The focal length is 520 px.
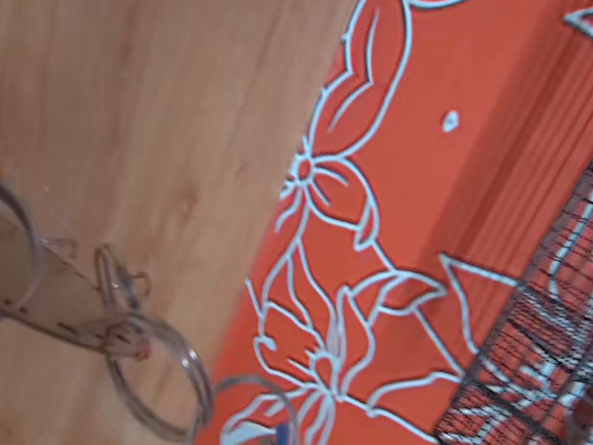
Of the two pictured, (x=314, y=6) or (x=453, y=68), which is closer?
(x=314, y=6)

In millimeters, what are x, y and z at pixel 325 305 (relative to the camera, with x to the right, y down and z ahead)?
(34, 94, 627)

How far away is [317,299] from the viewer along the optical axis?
2.075 feet

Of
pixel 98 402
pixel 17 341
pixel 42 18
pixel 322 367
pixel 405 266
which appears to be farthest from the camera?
pixel 322 367

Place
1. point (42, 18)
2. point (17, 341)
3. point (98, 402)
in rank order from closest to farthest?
point (42, 18), point (17, 341), point (98, 402)

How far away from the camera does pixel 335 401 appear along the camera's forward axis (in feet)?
2.07

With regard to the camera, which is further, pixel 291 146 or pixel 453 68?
pixel 291 146

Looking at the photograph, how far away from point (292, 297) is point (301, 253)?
0.06 m

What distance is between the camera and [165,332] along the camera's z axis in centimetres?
52.5

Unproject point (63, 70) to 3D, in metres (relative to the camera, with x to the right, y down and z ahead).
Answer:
(-0.144, -0.087, 0.317)

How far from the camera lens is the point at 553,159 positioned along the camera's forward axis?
19.45 inches

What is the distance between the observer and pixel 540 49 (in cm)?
49.5

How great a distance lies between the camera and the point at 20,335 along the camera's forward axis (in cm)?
38.8

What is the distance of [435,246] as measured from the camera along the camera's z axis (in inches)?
21.89

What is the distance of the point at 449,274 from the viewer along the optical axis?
55.0 cm

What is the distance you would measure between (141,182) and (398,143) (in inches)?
11.17

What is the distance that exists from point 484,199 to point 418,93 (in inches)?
4.87

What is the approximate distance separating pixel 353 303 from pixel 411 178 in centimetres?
15.1

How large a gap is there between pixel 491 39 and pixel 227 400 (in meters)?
0.53

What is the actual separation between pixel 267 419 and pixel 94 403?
25.1 centimetres

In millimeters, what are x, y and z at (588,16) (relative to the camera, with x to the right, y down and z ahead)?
(258, -170, 474)

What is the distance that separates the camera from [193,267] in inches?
20.91

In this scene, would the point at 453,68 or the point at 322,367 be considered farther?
the point at 322,367
